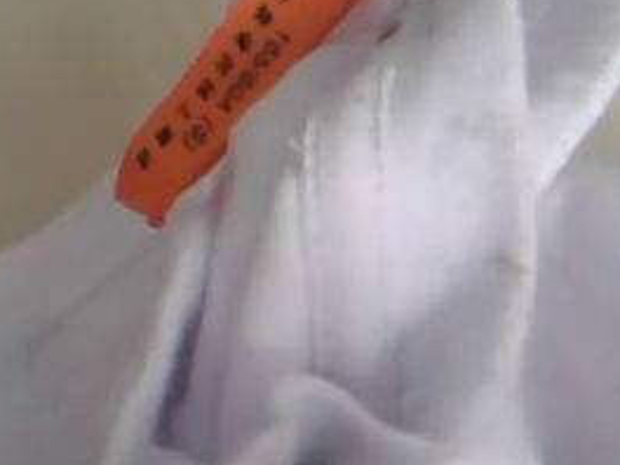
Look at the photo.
The distance between the lens and the surface at (10,266) is 24 cm.
The distance between the lens and the surface at (90,177) is 26 cm.
The distance between the lens and the surface at (59,34) is 28 cm.
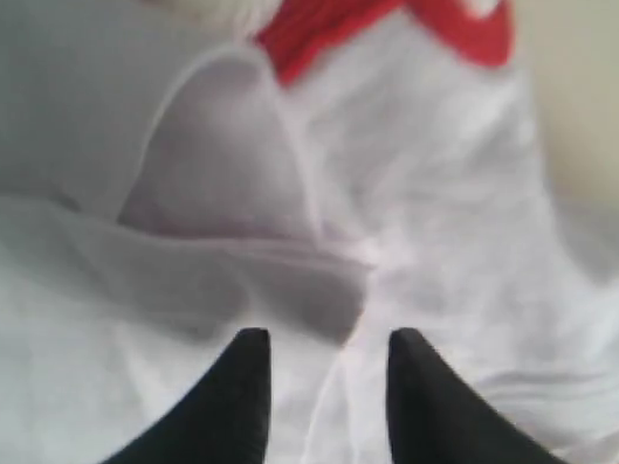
The distance between the lens and the white cloth at (446,212) is 12 cm.
The distance between the lens and the surface at (521,457) is 7 cm.
The distance between the lens and the surface at (586,332) is 13 cm.
